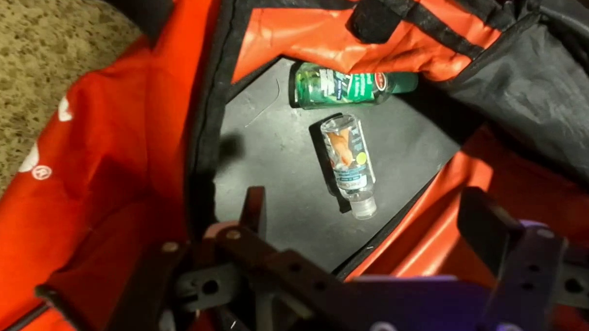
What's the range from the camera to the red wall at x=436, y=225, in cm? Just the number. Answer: 37.9
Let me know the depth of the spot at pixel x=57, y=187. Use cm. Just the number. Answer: 20.7
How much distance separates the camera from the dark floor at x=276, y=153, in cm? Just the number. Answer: 31.5
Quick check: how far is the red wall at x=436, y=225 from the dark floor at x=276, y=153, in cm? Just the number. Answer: 19.4
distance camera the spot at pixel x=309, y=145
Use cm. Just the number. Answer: 32.5
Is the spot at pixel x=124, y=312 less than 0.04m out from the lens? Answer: no
